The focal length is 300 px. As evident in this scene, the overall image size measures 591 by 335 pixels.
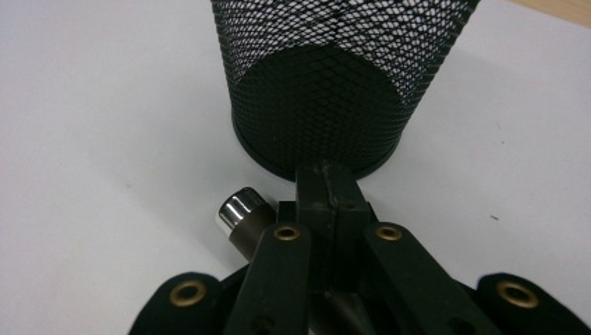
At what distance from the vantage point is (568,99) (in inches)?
6.29

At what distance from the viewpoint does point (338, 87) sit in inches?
3.43

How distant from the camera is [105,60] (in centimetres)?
16.1

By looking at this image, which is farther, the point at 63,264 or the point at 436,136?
the point at 436,136

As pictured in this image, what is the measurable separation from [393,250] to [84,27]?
0.205 metres

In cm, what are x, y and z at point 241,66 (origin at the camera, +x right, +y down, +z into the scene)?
(-1.7, -3.3, 9.7)

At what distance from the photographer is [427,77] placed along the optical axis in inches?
3.71

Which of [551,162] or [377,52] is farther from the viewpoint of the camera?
[551,162]

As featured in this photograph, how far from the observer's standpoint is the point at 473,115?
15.3 cm

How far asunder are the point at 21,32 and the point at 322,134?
0.185 metres

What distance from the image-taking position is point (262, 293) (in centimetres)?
4.9

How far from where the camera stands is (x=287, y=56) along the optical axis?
8.3 centimetres

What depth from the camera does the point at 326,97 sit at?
9.0 cm

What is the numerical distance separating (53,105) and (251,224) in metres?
0.126

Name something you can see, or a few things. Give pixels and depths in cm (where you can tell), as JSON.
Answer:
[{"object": "black mesh cup", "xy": [328, 77]}, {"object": "silver cap", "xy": [237, 208], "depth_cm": 9.5}]

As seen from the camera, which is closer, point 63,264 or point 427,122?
point 63,264

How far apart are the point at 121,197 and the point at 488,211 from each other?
154mm

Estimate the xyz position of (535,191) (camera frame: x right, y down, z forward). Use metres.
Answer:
(0.108, 0.011, 0.134)
